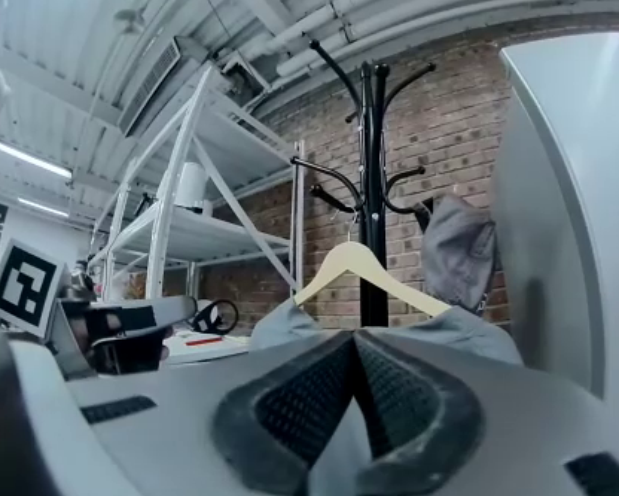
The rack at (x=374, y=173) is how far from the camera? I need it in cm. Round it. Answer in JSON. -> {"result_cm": 38}
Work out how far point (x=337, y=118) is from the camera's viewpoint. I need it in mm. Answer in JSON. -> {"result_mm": 1145}
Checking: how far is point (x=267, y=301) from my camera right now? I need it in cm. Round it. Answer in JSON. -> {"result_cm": 123}
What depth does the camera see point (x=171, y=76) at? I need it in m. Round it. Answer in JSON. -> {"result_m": 1.26}
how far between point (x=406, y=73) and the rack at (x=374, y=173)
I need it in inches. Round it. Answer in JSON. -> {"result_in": 40}
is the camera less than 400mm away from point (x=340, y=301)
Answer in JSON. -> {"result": false}
